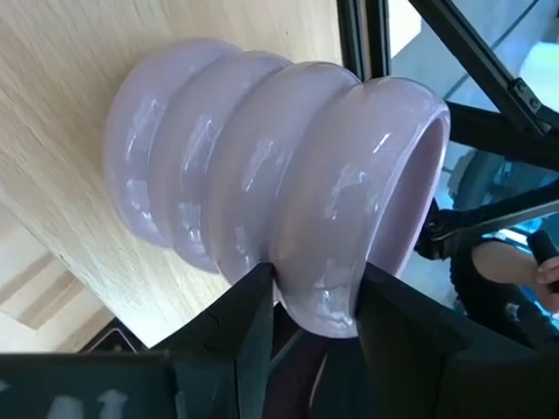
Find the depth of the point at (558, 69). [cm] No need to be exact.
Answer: 343 cm
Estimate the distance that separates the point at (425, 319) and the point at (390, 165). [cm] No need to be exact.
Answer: 4 cm
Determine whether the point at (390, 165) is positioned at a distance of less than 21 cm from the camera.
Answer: yep
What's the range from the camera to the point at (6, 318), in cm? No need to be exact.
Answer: 30 cm
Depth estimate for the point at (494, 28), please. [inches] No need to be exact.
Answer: 119 in
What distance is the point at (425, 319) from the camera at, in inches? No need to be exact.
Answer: 3 in
